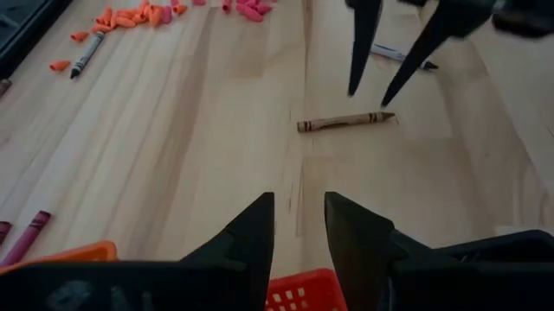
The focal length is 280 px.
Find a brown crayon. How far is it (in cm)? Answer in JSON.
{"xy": [370, 117], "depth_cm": 26.6}
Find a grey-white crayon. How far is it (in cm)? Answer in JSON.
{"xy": [97, 39], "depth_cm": 38.4}
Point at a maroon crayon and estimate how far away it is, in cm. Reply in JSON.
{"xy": [26, 241], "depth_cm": 23.1}
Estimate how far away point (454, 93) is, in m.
0.27
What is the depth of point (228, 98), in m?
0.30
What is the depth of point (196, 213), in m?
0.23
